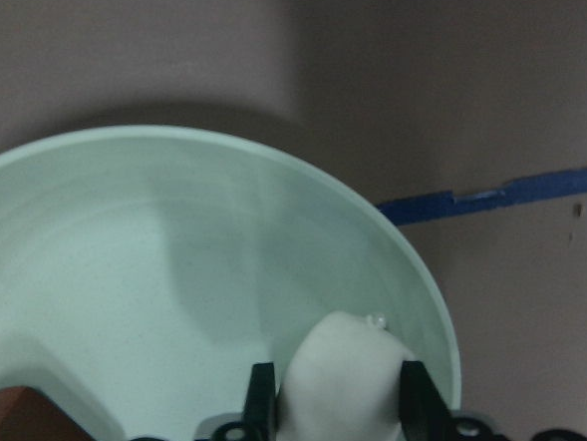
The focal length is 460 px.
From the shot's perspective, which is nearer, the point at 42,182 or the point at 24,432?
the point at 42,182

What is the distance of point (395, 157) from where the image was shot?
16.2 cm

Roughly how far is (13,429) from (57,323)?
0.036m

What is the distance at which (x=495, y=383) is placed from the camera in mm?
194

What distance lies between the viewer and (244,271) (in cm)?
16.7

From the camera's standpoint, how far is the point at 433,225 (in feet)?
0.560

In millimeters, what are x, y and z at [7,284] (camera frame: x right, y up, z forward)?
(-99, -22, 161)

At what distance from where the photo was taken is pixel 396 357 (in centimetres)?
14.2

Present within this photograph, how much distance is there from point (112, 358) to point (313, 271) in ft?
0.271

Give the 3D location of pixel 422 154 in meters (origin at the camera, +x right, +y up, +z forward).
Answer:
(0.045, 0.023, 0.162)

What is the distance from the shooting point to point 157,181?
148 millimetres

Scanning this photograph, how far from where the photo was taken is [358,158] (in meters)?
0.161

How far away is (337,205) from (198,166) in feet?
0.143

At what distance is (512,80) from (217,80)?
99 mm

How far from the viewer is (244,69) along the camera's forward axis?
150mm

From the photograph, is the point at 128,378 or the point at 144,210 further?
the point at 128,378

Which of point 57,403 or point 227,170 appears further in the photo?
point 57,403

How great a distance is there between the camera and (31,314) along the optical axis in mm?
166

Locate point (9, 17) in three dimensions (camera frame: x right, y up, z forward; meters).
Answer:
(-0.086, 0.062, 0.142)

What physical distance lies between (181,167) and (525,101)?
11.8 centimetres

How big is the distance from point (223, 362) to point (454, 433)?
9.4cm
